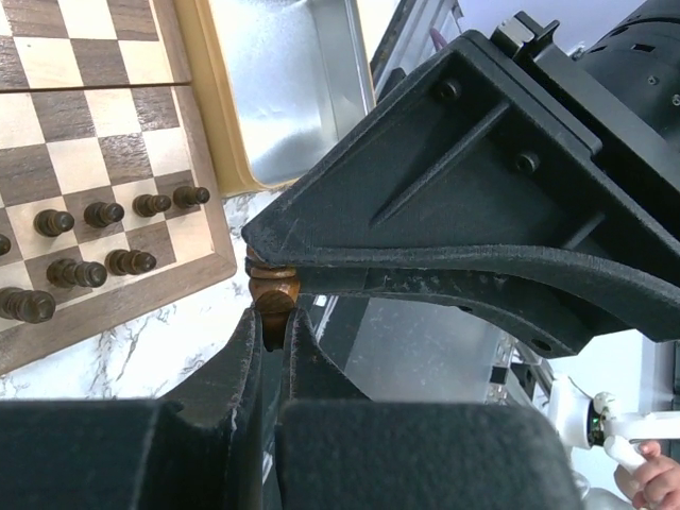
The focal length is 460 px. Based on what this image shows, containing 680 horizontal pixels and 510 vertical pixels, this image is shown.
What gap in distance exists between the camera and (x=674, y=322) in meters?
0.12

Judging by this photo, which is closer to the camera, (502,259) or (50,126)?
(502,259)

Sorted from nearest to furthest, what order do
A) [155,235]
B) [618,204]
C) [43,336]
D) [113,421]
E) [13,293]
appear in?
[113,421], [618,204], [13,293], [43,336], [155,235]

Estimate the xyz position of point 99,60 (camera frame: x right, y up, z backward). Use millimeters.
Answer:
(-148, 120, -270)

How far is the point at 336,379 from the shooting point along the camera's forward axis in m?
0.09

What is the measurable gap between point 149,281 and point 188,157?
92mm

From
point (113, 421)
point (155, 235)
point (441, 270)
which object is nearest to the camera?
point (113, 421)

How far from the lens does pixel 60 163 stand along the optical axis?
251 mm

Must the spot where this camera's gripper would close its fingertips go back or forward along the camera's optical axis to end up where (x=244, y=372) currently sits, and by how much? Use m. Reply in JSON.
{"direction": "back", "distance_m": 0.058}

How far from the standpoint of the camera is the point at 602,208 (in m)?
0.13

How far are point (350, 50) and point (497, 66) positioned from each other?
35.7 cm

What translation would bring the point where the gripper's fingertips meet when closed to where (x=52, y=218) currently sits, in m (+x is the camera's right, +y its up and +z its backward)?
(-0.133, 0.040, -0.084)

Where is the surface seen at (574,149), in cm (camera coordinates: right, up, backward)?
(6.1, 2.8, -12.6)

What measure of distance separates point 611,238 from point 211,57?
277 mm

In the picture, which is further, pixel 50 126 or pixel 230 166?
pixel 230 166

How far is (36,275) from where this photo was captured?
0.792 feet

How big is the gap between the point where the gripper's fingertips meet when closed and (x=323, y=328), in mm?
325

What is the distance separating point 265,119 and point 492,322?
301mm

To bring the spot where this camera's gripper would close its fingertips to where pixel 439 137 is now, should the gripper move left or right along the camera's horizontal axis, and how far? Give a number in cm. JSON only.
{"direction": "right", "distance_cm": 4.9}

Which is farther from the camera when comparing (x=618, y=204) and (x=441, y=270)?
(x=441, y=270)

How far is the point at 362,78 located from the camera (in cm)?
45.6

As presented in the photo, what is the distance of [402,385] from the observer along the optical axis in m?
0.59

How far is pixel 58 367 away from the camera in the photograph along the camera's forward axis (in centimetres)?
27.2

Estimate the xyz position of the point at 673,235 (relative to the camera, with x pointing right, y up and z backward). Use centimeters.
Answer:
(9.0, 0.5, -13.2)

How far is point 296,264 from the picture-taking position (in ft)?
0.43

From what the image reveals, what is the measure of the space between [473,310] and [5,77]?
0.26 m
